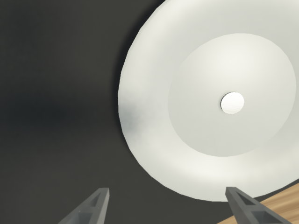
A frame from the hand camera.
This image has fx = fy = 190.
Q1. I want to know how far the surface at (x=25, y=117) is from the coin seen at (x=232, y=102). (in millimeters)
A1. 220

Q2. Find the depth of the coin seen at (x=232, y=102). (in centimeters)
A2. 19.5

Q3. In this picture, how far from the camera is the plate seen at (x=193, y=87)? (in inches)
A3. 7.5

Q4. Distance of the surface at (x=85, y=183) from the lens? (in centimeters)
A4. 23.3

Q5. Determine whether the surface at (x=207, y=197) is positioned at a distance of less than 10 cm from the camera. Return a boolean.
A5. false

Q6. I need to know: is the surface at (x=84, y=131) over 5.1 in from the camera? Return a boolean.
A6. true

